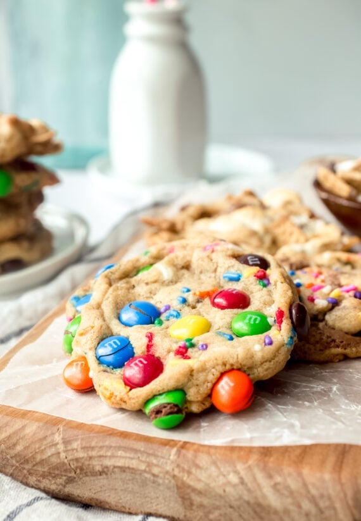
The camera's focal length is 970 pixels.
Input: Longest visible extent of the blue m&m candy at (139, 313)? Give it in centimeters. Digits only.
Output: 1.4
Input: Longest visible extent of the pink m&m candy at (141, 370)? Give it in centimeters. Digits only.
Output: 1.3
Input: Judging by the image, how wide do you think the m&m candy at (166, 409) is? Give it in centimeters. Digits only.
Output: 1.3
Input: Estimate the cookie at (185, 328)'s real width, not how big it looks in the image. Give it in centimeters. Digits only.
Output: 7.5
